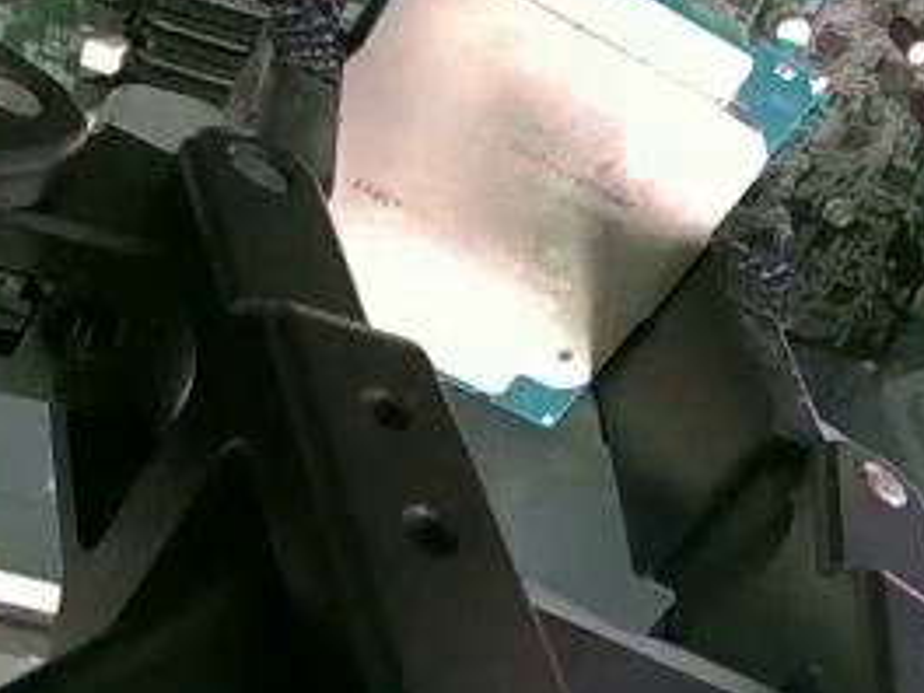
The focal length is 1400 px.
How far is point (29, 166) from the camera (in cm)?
10.1
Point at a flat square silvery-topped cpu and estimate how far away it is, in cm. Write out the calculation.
Position in the image: (544, 173)
Edge pixels: (344, 62), (692, 257)
Apparent span = sqrt((692 - 344)^2 + (257 - 62)^2) = 399 px
Real span: about 4.2 cm
Distance from the camera = focal length * real span / apparent span = 1400 * 4.2 / 399 = 14.7 cm
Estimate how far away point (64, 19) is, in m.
0.330
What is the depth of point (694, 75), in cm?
14.4
